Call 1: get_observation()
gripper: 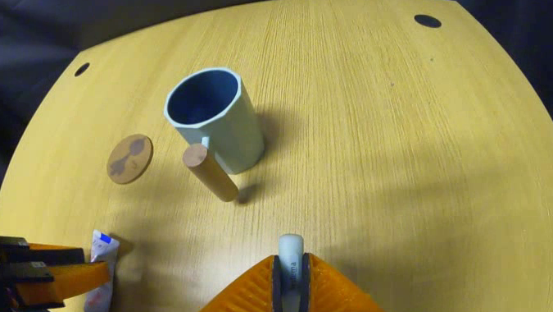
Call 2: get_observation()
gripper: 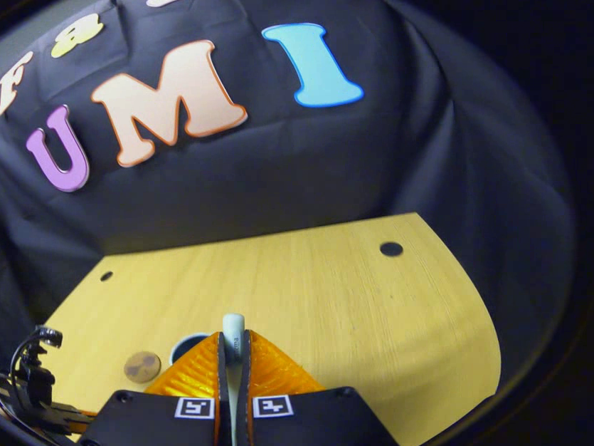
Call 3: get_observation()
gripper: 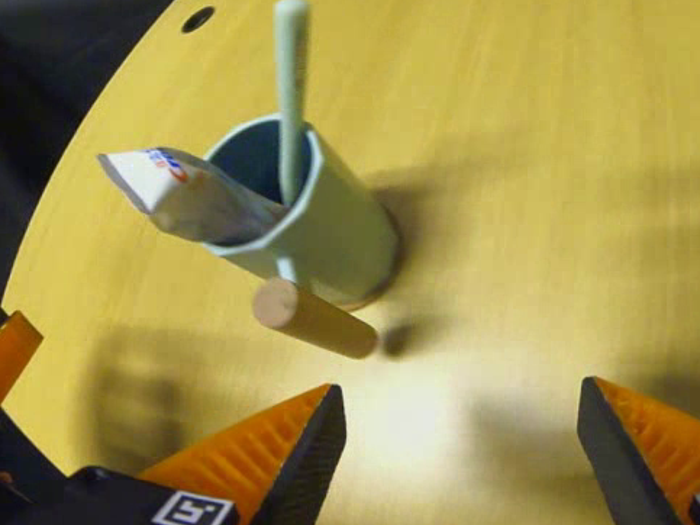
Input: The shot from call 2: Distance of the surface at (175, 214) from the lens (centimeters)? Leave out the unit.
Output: 58.0
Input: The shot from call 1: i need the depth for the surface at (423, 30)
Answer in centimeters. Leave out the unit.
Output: 37.5
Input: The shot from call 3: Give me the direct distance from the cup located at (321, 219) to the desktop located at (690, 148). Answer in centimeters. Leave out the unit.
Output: 22.1
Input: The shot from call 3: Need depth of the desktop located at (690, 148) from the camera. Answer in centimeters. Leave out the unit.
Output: 21.5
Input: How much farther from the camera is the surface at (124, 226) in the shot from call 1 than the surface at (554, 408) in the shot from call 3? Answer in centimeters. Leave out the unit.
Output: 7.5
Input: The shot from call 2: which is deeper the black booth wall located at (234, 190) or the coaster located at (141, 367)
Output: black booth wall
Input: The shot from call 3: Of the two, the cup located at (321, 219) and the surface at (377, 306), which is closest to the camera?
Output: cup located at (321, 219)
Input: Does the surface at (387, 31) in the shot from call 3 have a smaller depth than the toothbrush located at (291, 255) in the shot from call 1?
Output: no
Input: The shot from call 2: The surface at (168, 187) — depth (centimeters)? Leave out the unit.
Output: 53.8
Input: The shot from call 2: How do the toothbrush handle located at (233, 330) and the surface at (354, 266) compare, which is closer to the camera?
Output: toothbrush handle located at (233, 330)
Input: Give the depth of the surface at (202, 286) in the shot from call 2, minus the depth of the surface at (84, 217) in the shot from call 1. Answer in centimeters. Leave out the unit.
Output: 17.3
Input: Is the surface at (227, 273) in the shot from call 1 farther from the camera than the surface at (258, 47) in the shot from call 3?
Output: no
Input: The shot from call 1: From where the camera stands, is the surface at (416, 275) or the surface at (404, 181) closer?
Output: surface at (416, 275)
